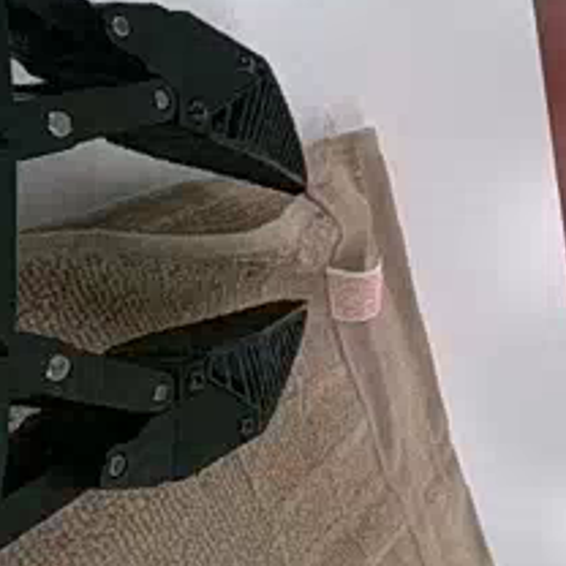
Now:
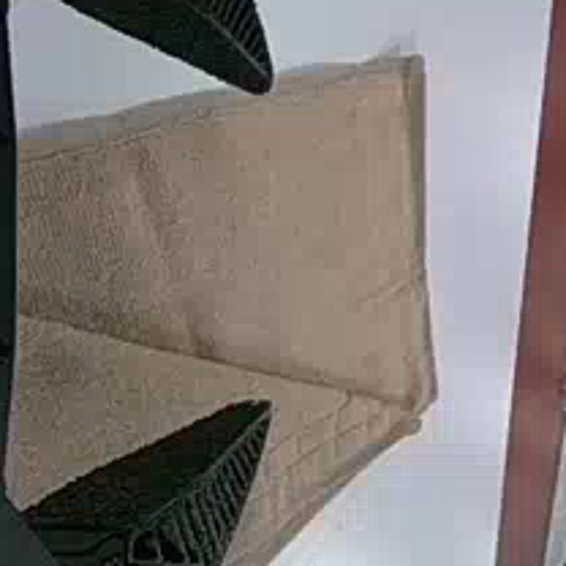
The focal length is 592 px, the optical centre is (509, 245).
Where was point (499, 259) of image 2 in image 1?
[552, 399]
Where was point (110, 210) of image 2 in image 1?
out of view
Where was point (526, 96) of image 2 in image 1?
[535, 175]
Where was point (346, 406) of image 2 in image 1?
out of view
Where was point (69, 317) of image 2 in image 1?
out of view
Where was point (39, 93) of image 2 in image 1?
out of view
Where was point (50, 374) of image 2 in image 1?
out of view
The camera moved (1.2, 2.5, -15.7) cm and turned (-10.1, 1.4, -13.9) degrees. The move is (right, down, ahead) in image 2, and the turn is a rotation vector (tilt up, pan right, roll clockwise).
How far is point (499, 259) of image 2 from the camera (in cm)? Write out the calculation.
Same point in image 1: (552, 399)
Lens distortion: small
Without the rotation = (552, 399) rotated by (10.1, -1.4, 13.9) degrees = (512, 296)
Disparity in y = 296 - 259 = 37 px
Pixels from centre = 296 - 245 = 51 px
Depth = (focal length × move down - pixels from centre × move ahead) / disparity = (592 × 2.5 - 51 × (-15.7)) / 37 = (1480 - (-800.7)) / 37 = 2280.7 / 37 = 61.6 cm
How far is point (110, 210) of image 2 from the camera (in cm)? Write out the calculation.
Same point in image 1: out of view, so can't triangulate
Estimated depth ≈ 26.3 cm
